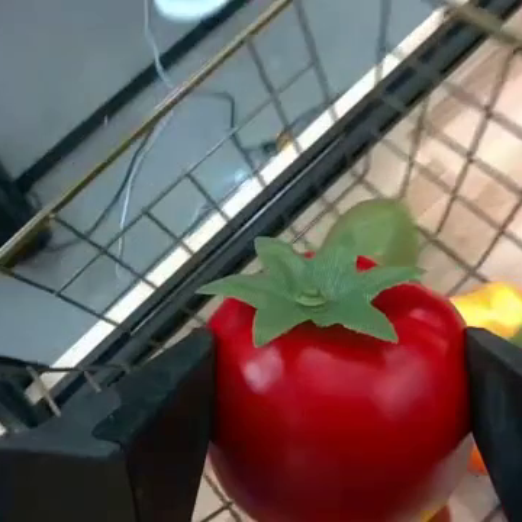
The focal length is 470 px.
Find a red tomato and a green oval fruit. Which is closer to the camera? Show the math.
Red tomato: at (342, 415), depth ≈ 8.6 cm
Green oval fruit: at (377, 222), depth ≈ 23.0 cm
Depths: 8.6 < 23.0
Closer: red tomato
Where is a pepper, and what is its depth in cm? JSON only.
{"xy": [498, 309], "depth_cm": 18.9}
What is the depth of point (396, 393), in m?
0.09
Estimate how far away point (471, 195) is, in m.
0.27
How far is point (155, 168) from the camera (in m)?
1.36
